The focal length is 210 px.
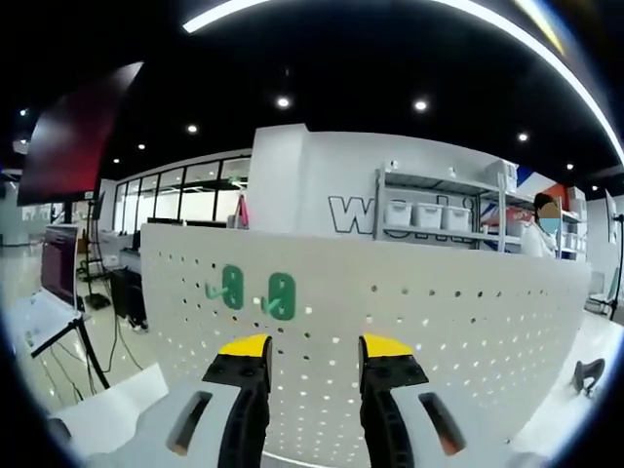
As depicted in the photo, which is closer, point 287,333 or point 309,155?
point 287,333

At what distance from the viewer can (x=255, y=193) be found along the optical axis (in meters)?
2.525

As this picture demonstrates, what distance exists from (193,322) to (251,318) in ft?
0.296

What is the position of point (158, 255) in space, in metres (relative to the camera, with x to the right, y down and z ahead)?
(-0.208, 0.019, 0.215)

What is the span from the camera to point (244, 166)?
10.983ft

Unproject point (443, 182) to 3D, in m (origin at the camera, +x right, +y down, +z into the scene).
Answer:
(1.395, -0.640, 1.875)

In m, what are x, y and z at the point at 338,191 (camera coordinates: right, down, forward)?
(0.299, -0.632, 2.553)

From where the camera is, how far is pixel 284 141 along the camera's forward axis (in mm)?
2437

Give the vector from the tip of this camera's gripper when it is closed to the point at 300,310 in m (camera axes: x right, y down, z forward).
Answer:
(-0.024, 0.005, 0.044)

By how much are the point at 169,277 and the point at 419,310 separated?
27.9 cm

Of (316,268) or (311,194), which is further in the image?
(311,194)

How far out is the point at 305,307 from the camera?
17.1 centimetres

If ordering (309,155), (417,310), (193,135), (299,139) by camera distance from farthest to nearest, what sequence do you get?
(193,135) → (309,155) → (299,139) → (417,310)

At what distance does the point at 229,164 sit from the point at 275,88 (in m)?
1.748

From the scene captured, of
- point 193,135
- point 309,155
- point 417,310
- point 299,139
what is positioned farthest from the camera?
point 193,135

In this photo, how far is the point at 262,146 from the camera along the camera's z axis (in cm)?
250.5

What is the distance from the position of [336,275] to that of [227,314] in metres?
0.121

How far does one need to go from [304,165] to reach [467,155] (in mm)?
2365

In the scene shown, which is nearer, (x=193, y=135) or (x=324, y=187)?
(x=324, y=187)

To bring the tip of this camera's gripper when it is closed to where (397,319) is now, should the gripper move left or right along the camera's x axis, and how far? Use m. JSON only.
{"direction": "right", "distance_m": 0.058}

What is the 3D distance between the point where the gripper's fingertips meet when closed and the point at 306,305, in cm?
4.7

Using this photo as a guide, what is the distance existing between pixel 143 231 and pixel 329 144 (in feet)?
8.898

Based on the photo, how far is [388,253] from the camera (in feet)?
0.505

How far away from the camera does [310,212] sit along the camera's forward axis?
263.4 centimetres

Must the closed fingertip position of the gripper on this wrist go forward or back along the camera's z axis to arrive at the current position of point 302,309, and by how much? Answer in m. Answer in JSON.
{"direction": "forward", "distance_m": 0.044}

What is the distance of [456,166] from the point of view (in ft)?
7.277

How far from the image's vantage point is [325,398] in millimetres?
171
